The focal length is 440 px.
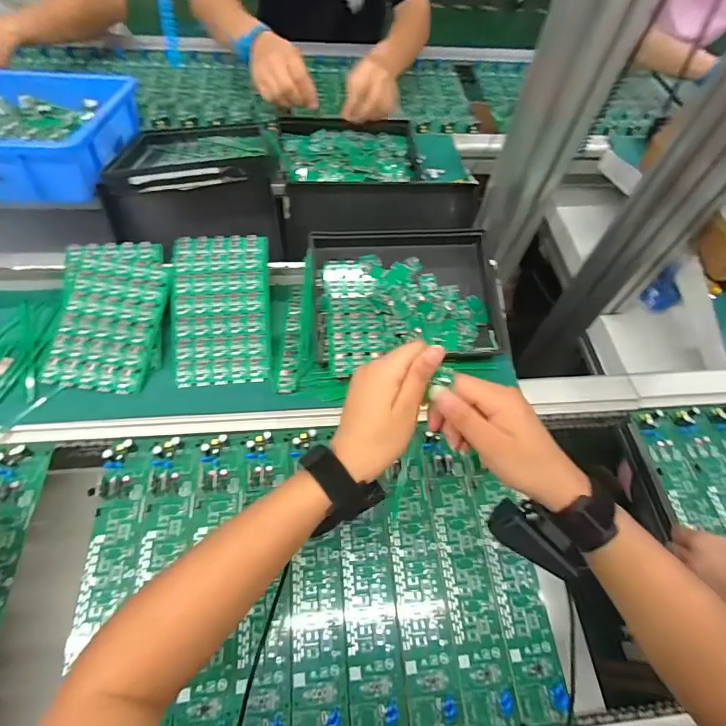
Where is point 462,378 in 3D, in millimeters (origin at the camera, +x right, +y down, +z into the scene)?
(73, 11, 320)

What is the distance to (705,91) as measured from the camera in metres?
0.575

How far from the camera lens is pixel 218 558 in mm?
290

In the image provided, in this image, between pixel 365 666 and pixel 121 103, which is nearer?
pixel 365 666

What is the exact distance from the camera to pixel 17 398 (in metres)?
0.483

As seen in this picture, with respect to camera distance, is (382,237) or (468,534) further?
(382,237)

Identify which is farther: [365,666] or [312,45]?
[312,45]

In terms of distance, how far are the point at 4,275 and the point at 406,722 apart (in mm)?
688

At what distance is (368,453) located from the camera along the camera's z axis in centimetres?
30.6

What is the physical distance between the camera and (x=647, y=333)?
758 mm

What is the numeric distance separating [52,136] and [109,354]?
0.353 meters

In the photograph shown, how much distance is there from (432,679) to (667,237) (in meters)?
0.639

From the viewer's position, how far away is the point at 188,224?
0.578 metres

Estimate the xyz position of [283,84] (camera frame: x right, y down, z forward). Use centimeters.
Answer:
(-12.5, -43.7, 69.1)

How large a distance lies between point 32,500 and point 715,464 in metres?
0.747

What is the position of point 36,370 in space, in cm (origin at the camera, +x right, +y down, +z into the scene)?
(-37.3, 0.8, 50.3)

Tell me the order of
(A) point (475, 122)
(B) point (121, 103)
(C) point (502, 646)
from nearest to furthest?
(C) point (502, 646) < (B) point (121, 103) < (A) point (475, 122)

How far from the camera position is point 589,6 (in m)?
0.403

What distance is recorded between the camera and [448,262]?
1.902 feet

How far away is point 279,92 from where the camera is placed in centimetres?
69.9

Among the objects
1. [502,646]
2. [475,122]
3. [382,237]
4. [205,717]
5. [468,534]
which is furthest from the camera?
[475,122]

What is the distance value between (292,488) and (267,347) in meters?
0.245

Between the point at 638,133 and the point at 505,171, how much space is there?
0.488m
